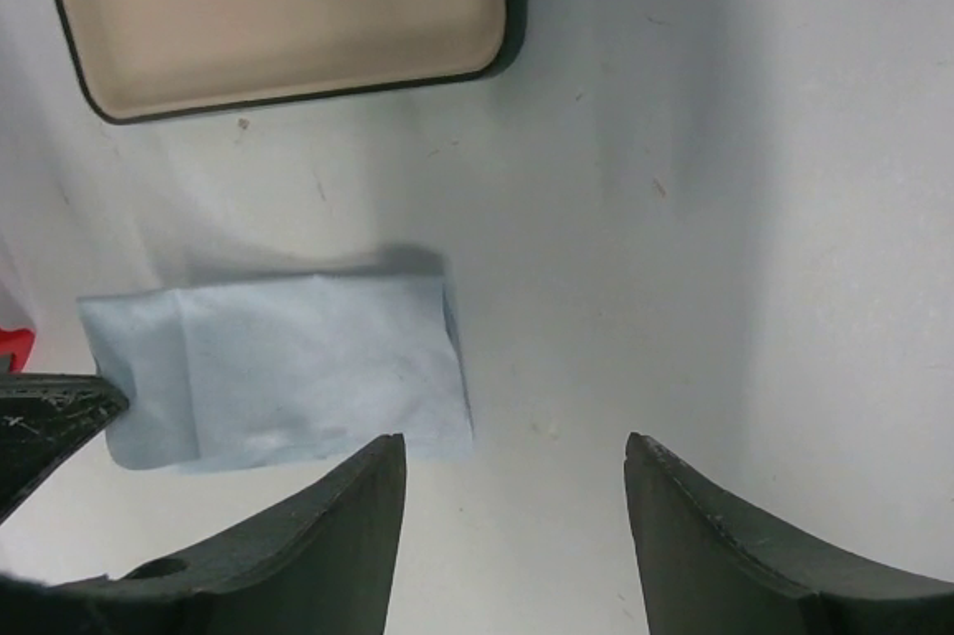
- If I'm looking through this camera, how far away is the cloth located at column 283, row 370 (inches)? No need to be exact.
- Estimated at 10 in.
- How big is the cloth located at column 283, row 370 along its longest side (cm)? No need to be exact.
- I make the cloth located at column 283, row 370 about 12 cm.
